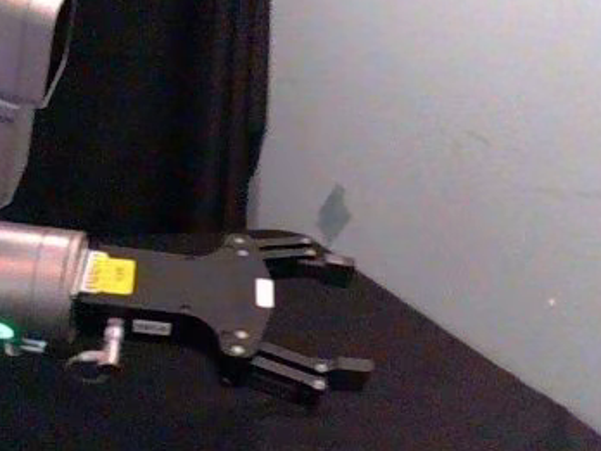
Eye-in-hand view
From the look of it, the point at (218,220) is 39.3 inches from the camera.
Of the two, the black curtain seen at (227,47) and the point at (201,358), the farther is the black curtain seen at (227,47).
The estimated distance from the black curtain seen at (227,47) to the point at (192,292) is 25.7 inches.
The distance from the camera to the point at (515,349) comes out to 22.9 inches.
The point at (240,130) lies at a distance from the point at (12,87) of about 28.5 inches.
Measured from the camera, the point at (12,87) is 9.8 inches away.
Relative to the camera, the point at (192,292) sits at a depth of 13.4 inches.
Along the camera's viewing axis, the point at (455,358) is 23.2 inches out.
